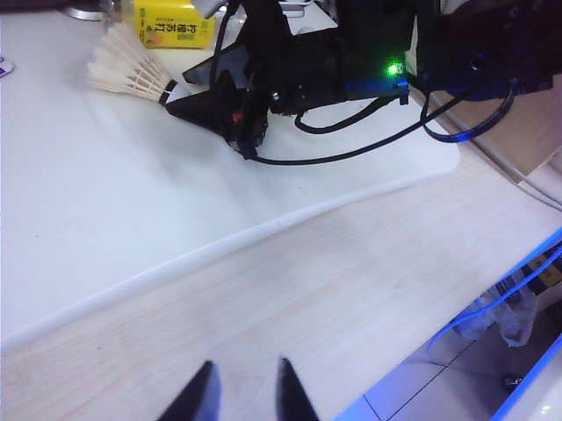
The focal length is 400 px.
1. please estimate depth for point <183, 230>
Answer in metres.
0.313 m
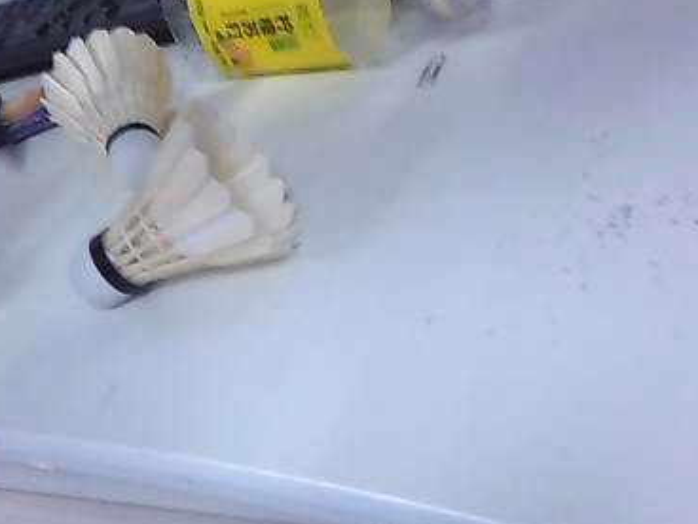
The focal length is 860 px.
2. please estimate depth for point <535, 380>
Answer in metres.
0.228 m
